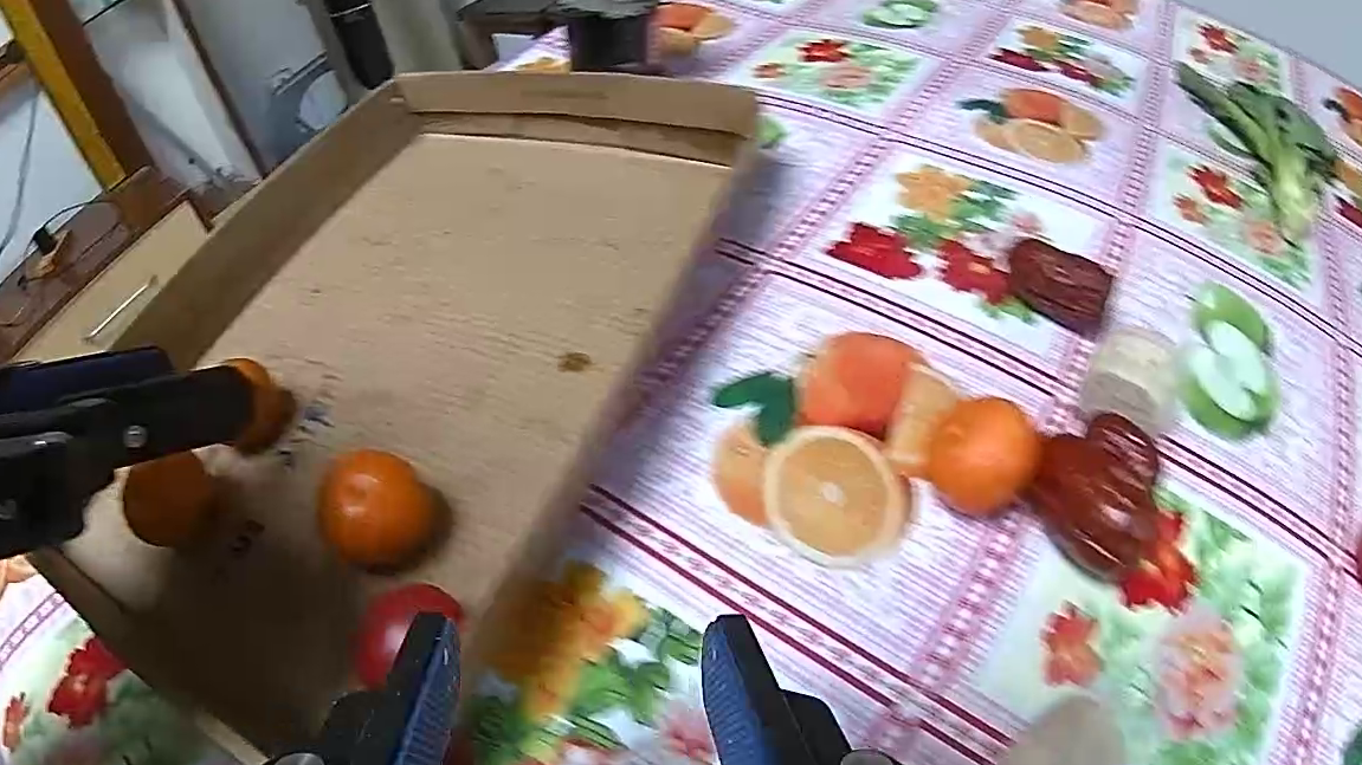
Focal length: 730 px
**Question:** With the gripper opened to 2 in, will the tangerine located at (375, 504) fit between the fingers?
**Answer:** Yes.

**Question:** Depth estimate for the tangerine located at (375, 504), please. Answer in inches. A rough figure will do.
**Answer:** 8 in.

